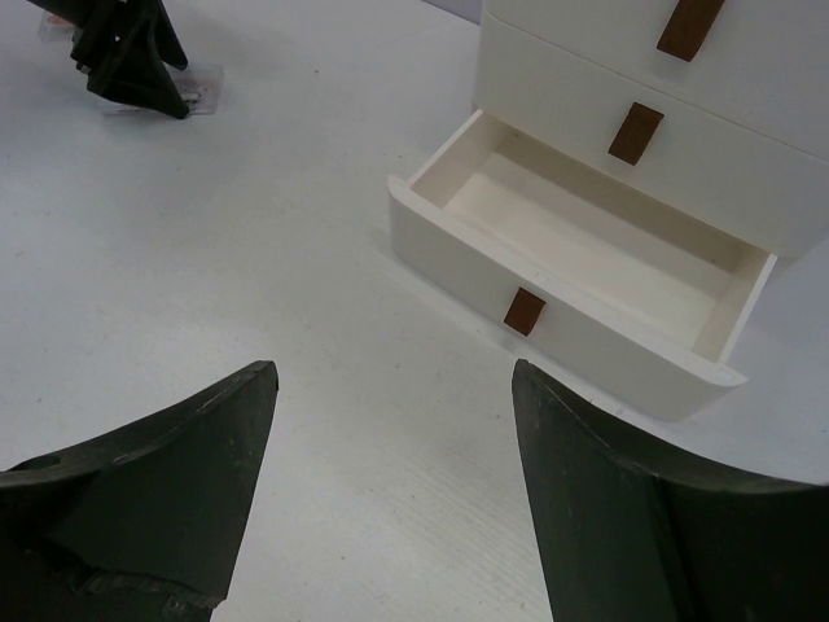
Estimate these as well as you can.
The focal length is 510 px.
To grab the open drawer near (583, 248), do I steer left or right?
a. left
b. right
b
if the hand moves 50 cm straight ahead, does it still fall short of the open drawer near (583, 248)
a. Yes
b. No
b
